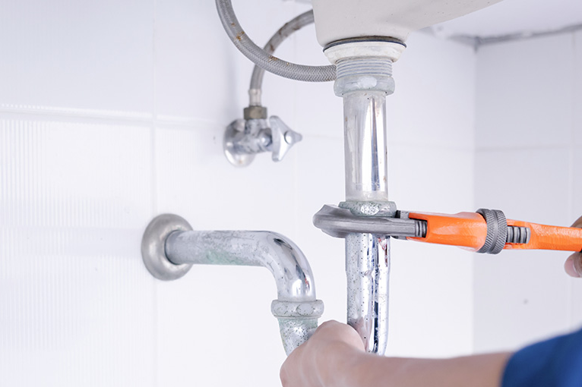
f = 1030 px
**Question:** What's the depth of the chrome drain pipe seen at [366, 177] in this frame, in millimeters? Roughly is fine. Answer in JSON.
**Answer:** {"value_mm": 837}

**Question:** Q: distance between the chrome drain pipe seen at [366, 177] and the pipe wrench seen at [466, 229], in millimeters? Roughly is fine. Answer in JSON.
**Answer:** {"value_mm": 91}

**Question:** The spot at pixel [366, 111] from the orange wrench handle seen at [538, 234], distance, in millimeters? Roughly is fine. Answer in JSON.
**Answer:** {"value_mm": 177}

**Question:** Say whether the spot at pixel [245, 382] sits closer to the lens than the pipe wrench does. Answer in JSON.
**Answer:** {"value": false}

